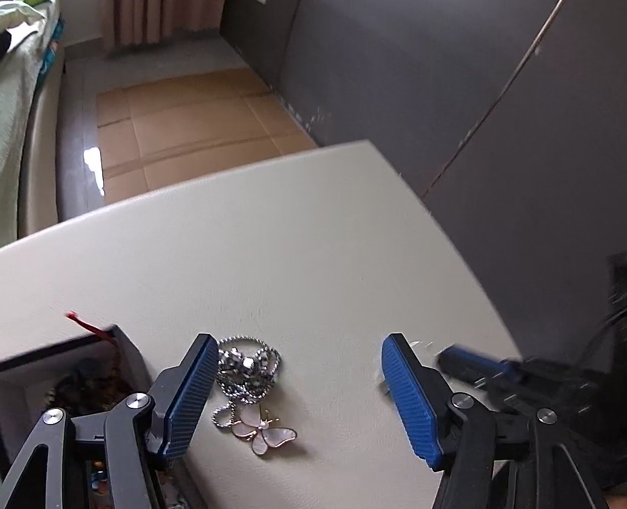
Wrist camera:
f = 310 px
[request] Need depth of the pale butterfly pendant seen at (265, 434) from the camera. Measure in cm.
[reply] 17 cm
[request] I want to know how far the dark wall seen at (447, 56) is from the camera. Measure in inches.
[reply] 20 in
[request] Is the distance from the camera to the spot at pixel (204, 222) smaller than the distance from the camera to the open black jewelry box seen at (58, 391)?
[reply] No
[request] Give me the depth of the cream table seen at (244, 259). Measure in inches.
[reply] 9 in
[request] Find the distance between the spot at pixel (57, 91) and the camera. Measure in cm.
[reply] 67 cm
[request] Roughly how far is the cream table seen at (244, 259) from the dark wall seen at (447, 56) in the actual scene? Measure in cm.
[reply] 60 cm
